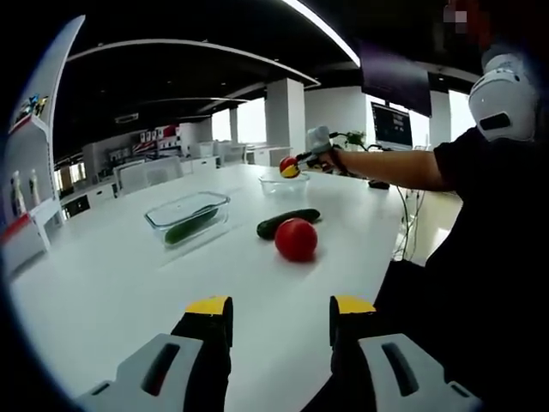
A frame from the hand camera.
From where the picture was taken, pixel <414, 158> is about 13.1 in away.
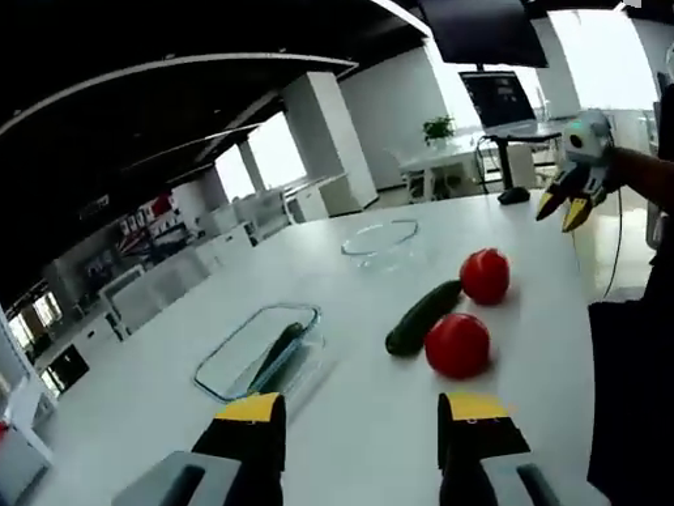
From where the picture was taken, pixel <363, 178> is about 180.3 in away.
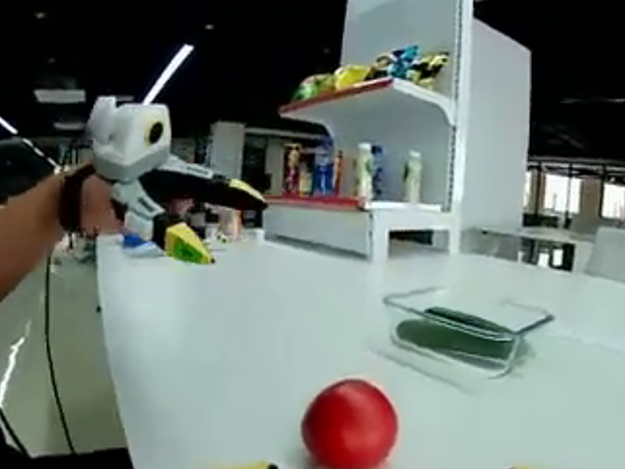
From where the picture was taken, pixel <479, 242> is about 123.1 in away.
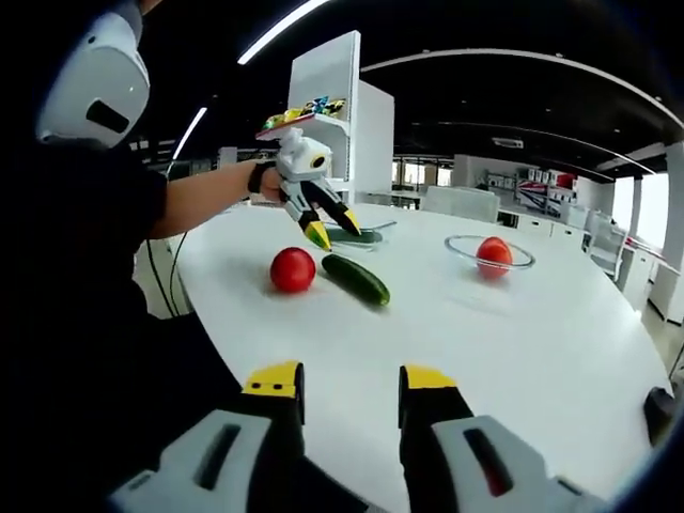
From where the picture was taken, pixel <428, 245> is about 23.1 in away.
